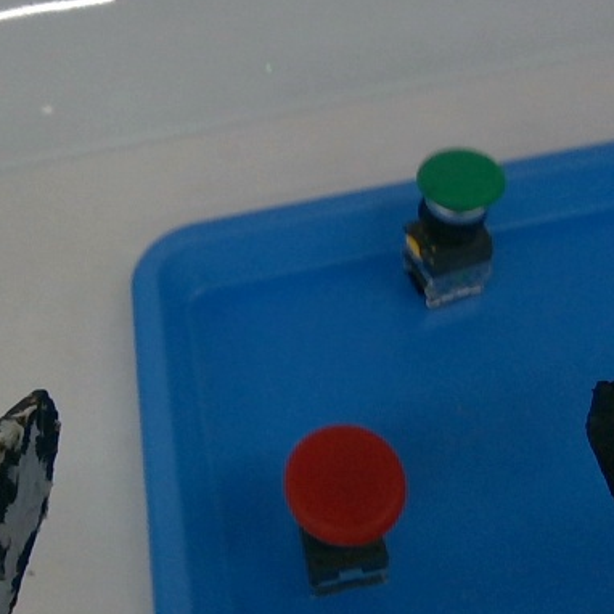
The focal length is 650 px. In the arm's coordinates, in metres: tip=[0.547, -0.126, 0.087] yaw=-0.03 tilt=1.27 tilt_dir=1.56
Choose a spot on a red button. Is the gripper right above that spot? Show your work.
Red button: at (346, 489)
Where the gripper would land: below the image
Offset right in the image ~ 0.006 m
Offset up in the image ~ 0.031 m
Image right, in the arm's axes = (cos(yaw), sin(yaw)) = (cos(-0.03), sin(-0.03)) = (1.000, -0.030)
Image up, in the arm's axes = (-sin(yaw), cos(yaw)) = (0.030, 1.000)
Move = offset right * image right + offset up * image up = 0.006 * (1.000, -0.030) + 0.031 * (0.030, 1.000) = (0.007, 0.031) m
Goal = tip + move = (0.547, -0.126) + (0.007, 0.031) = (0.554, -0.095) m
Distance to move = sqrt(0.007**2 + 0.031**2) = 0.032 m
Lined up (within 0.02 m)? 0.032 >= 0.02, so no
